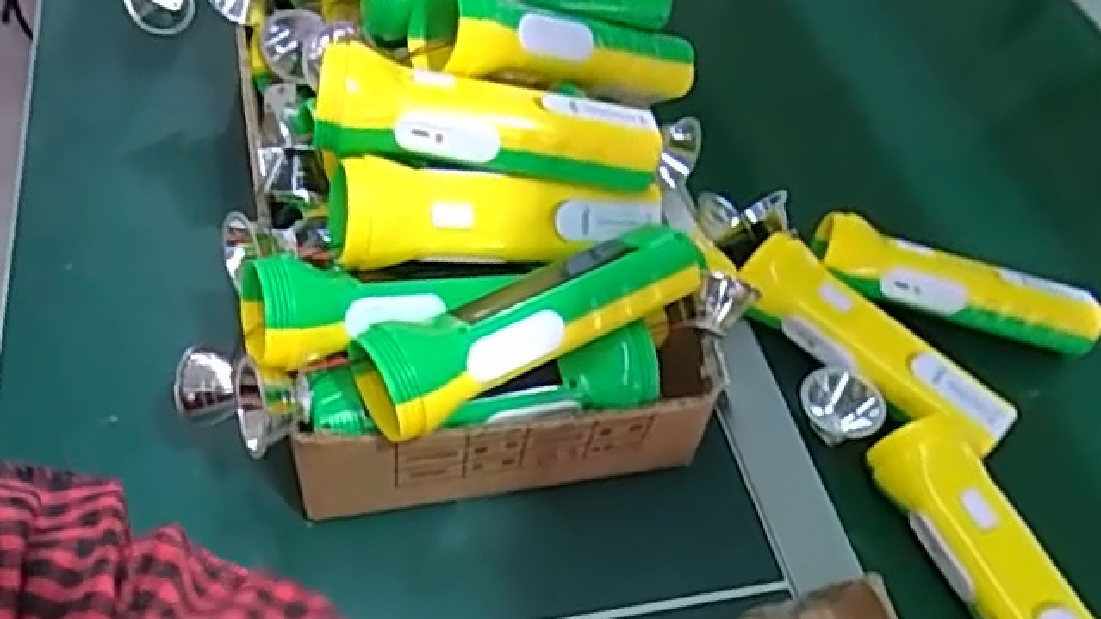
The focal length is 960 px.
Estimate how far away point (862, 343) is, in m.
0.522
